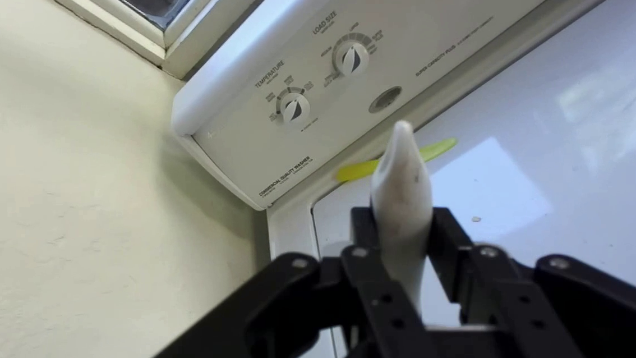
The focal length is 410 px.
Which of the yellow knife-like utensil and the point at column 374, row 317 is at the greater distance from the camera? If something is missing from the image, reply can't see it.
The yellow knife-like utensil.

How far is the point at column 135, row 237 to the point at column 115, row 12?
15.7 inches.

